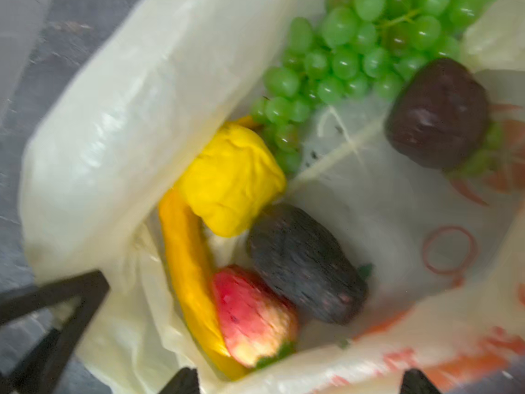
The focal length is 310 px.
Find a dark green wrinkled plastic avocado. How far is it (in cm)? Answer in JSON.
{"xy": [299, 260], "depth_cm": 18.6}
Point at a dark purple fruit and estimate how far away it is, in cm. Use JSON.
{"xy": [438, 120], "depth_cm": 17.1}
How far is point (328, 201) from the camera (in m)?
0.235
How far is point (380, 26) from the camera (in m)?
0.209
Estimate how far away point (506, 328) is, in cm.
12.9
